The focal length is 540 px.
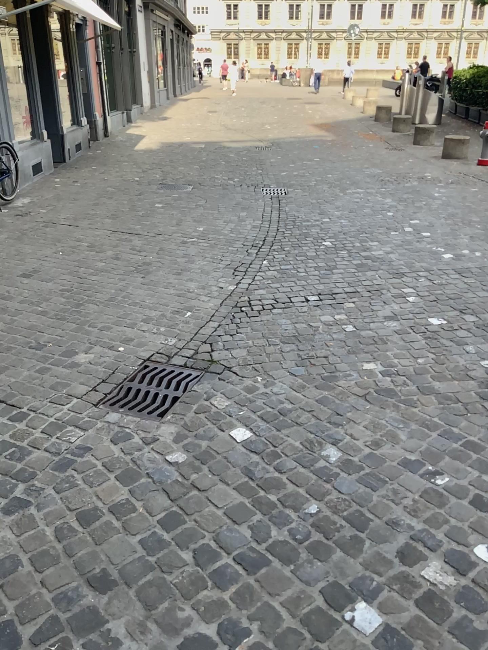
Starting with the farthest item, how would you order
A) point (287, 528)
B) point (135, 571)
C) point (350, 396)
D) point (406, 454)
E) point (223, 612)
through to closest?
point (350, 396) → point (406, 454) → point (287, 528) → point (135, 571) → point (223, 612)

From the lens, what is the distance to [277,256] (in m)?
4.89

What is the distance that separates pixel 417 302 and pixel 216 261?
70.0 inches

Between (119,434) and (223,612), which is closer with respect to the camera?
(223,612)

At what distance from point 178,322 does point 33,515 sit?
1.85 metres

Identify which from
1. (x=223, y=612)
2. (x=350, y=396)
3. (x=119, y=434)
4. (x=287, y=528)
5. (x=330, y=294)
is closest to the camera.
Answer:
(x=223, y=612)

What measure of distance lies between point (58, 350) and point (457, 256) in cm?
352

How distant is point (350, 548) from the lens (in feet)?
6.10

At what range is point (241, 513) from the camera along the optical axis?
80.4 inches

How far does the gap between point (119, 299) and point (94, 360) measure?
0.92 meters

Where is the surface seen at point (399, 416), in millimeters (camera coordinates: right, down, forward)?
(752, 475, 2594)

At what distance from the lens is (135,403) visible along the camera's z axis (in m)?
2.79

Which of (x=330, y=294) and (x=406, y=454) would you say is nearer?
(x=406, y=454)

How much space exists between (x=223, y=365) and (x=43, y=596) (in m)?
1.65

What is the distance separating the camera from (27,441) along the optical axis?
2445 mm

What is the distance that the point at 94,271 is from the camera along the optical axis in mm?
4527

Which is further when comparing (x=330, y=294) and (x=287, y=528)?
(x=330, y=294)

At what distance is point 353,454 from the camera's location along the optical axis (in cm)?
234

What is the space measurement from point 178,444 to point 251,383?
63 cm

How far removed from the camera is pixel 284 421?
2.61 metres

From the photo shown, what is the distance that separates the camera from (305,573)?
5.80 ft

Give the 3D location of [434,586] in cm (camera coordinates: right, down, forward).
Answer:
(61, 85, 171)

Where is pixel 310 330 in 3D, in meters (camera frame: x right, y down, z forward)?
(0.44, 0.08, 3.54)
